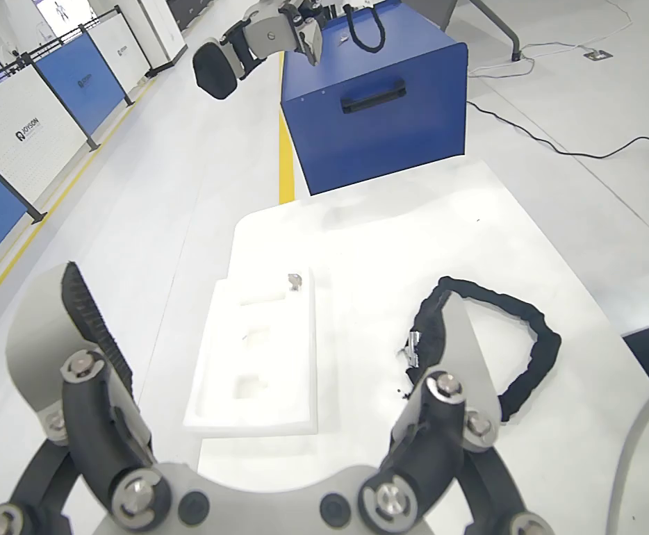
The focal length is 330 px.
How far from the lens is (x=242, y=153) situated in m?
2.512

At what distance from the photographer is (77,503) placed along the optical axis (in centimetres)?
100.8

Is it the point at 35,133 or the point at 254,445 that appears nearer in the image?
the point at 254,445

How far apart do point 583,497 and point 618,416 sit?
0.345 ft

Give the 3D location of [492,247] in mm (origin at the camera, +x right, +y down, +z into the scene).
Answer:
(288, -35, 623)

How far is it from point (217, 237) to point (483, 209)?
1.505m

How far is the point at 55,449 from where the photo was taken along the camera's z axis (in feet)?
0.227

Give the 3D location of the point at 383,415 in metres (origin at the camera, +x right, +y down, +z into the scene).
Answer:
(0.081, 0.202, 0.465)

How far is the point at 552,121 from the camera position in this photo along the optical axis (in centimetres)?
185.5

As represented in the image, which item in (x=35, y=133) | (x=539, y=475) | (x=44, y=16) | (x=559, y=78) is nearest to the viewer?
(x=539, y=475)

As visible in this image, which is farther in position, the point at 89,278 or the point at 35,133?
the point at 35,133

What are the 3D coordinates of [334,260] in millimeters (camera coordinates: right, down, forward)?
(19, -15, 691)

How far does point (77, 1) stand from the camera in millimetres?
4751

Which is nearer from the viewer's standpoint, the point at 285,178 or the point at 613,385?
the point at 613,385

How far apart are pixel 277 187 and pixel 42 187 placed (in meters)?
2.666

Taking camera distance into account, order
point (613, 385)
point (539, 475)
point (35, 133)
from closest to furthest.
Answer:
point (539, 475) < point (613, 385) < point (35, 133)

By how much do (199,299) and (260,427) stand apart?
124.5 cm

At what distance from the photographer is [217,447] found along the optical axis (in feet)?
1.545

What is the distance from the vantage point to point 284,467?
438mm

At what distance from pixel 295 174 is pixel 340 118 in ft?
4.461

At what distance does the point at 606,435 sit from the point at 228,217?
1902 mm

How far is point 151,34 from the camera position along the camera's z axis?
5120mm

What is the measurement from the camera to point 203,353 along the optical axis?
1.803ft
